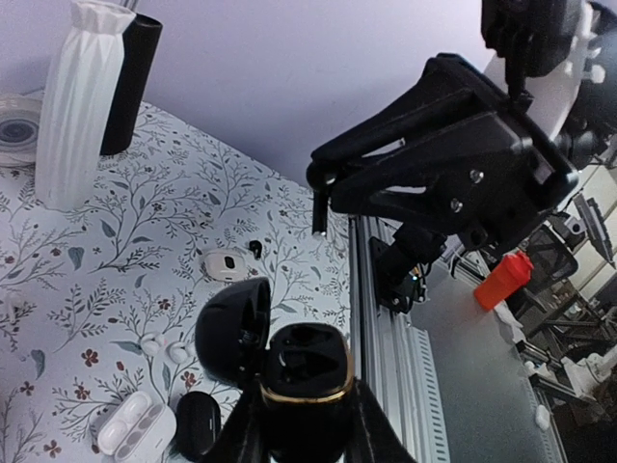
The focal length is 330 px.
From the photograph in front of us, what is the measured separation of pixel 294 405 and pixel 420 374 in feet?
1.51

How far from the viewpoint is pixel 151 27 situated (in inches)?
14.05

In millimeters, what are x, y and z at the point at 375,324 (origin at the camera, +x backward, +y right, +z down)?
(-490, 109, 151)

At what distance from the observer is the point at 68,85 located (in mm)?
239

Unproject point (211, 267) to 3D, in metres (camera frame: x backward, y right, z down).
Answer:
(-0.385, -0.114, 0.048)

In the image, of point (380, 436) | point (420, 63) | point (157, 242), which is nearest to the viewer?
point (380, 436)

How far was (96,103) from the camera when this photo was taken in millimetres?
273

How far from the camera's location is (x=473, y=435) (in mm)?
392

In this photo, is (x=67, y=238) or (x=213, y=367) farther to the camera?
(x=67, y=238)

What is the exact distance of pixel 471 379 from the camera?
501 millimetres

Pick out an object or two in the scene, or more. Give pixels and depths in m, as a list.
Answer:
- open black charging case (307, 371): 0.078 m

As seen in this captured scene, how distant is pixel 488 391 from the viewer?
498 millimetres

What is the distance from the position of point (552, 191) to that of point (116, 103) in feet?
1.64

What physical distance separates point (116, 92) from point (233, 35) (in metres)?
0.33

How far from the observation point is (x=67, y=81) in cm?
23.7

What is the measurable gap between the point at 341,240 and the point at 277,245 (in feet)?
0.54

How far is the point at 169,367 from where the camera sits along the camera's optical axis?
0.908ft

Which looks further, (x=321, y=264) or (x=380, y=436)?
(x=321, y=264)
